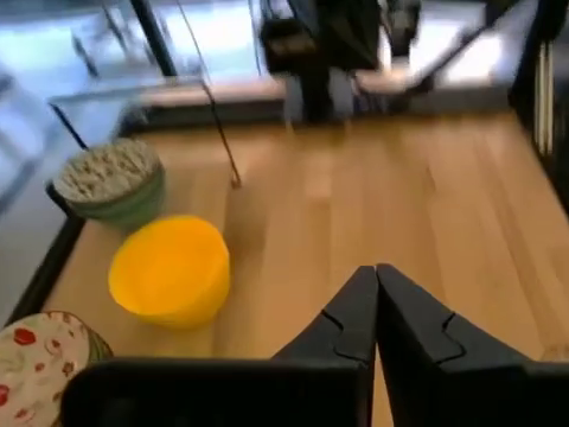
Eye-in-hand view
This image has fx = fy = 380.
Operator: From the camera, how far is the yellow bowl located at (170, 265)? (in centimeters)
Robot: 45
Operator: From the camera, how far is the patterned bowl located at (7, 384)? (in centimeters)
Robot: 32
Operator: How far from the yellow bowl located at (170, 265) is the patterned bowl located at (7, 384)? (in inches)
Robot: 7
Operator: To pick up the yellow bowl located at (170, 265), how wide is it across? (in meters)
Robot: 0.12
